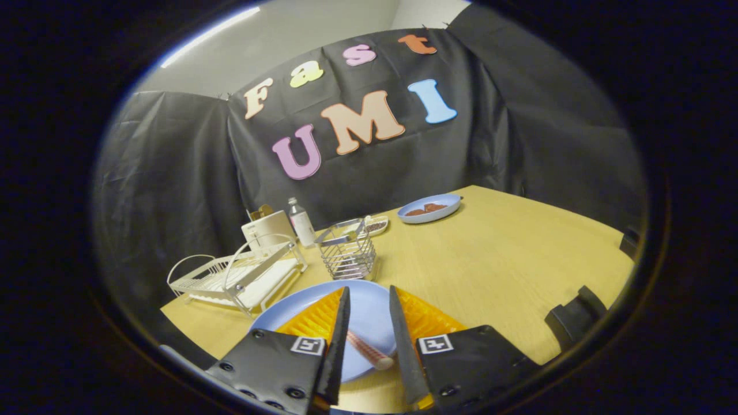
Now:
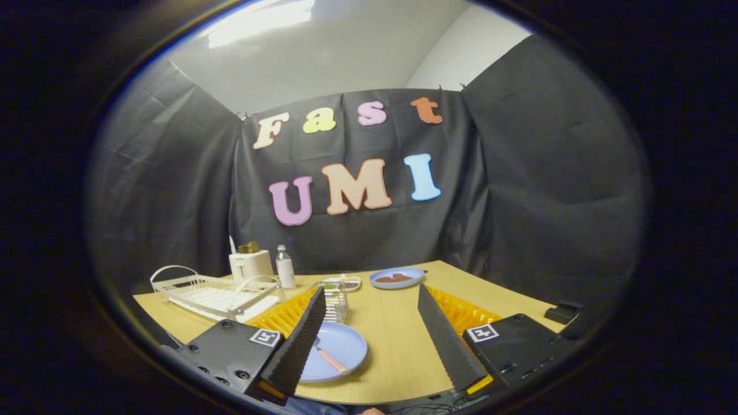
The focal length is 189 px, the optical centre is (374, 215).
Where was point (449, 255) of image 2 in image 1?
[482, 178]
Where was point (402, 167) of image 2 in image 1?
[408, 94]
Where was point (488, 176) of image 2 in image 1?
[503, 96]
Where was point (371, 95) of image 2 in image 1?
[353, 41]
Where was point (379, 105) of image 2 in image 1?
[364, 46]
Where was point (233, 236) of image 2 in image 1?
[249, 209]
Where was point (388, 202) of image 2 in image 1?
[402, 129]
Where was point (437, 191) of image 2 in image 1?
[452, 112]
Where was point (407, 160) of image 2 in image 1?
[411, 87]
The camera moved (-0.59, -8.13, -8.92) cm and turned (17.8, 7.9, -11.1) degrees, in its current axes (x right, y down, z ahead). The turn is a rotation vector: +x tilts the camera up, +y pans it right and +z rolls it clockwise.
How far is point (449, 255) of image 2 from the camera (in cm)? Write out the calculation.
Match in image 1: (482, 178)
Lens distortion: too large to triangulate
Depth by eye ≈ 92.1 cm
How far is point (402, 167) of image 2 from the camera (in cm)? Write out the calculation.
Match in image 1: (408, 94)
Lens distortion: too large to triangulate
Depth by eye ≈ 102.5 cm
